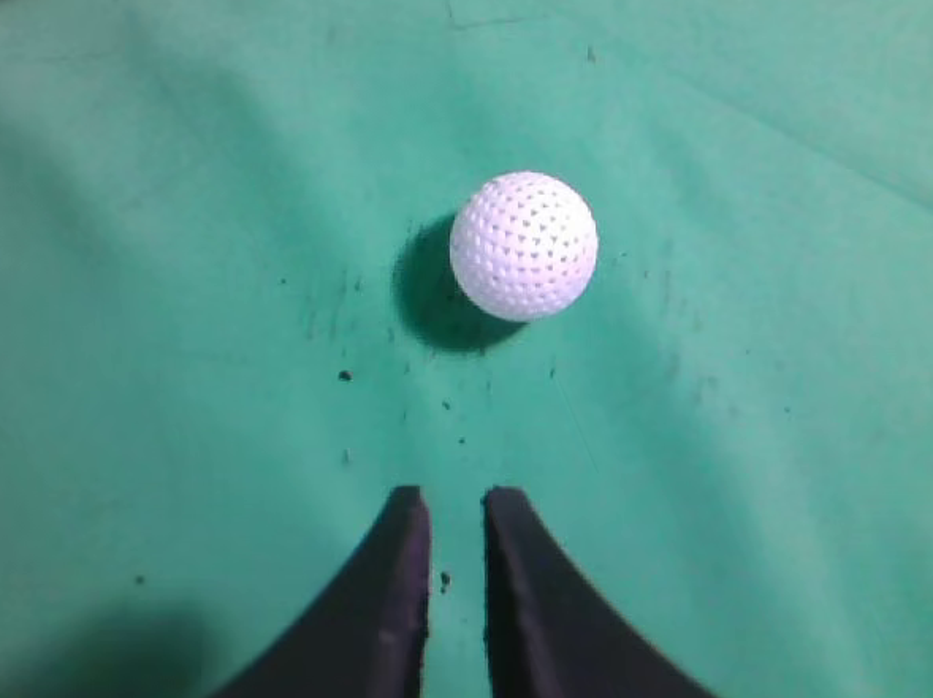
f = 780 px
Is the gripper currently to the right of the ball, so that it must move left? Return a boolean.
false
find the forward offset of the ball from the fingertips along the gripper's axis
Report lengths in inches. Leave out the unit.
3.6
